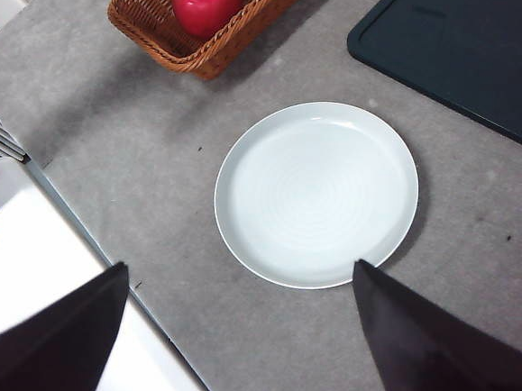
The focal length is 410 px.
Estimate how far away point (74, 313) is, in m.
0.090
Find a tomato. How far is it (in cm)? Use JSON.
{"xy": [207, 3], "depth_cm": 46.8}
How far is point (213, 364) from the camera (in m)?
0.352
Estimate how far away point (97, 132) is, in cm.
52.0
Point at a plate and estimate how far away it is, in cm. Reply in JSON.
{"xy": [316, 194], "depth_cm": 38.4}
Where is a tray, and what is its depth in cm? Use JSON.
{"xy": [450, 41], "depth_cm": 40.5}
